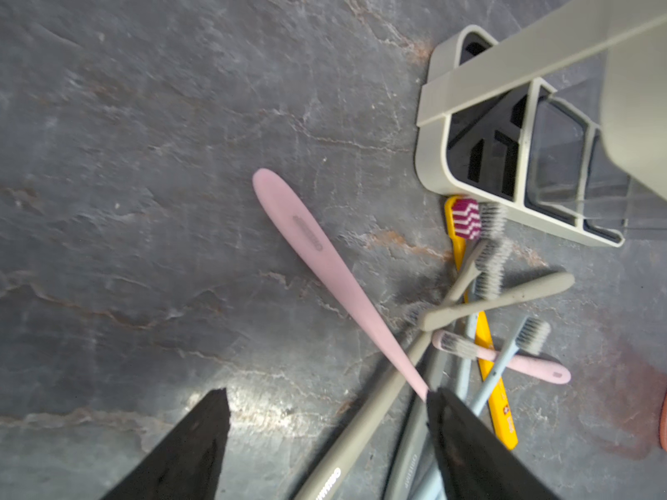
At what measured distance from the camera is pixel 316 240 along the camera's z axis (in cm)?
12.8

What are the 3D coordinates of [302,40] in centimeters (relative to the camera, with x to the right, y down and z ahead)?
(-1.4, -8.8, 12.4)

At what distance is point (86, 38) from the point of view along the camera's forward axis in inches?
3.53

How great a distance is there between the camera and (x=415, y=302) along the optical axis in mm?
166

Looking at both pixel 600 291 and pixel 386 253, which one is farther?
pixel 600 291

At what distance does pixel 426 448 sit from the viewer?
175 mm

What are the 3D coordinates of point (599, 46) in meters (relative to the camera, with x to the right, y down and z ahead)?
(0.084, -0.060, 0.091)

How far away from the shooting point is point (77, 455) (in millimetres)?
97

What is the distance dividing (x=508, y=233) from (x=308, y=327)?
159mm

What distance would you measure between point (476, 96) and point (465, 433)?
0.411 ft

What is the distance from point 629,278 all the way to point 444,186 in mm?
301

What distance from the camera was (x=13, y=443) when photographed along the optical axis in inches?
3.49

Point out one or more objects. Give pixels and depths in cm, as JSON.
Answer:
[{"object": "pink toothbrush", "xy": [309, 247], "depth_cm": 12.7}, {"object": "beige handle", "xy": [364, 426], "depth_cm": 14.6}]

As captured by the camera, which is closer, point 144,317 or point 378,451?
point 144,317

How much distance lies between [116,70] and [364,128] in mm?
103

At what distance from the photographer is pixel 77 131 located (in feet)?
0.297

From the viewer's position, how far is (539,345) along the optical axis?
17.1cm

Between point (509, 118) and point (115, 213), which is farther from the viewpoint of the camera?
point (509, 118)
